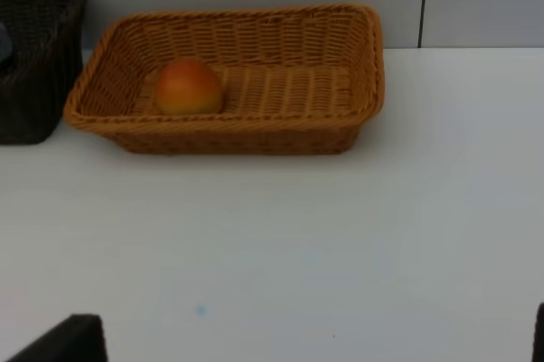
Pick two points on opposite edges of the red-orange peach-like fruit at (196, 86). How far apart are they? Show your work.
Real size ~ 6.5 cm
Edges: (157, 86), (221, 86)
Size in pixels = 221 - 157 = 64 px
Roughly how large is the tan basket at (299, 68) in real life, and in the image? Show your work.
Real size ~ 29.9 cm
Edges: (74, 87), (383, 77)
Size in pixels = sqrt((383 - 74)**2 + (87 - 77)**2) = 309 px
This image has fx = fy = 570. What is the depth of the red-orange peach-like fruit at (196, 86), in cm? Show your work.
Depth = focal length * real size / size in pixels = 570 * 6.5 / 64 = 57.9 cm
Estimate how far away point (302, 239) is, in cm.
49.7
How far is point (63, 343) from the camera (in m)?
0.10
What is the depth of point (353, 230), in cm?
50.2
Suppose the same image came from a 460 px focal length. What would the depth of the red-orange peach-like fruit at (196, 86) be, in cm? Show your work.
Depth = focal length * real size / size in pixels = 460 * 6.5 / 64 = 46.7 cm
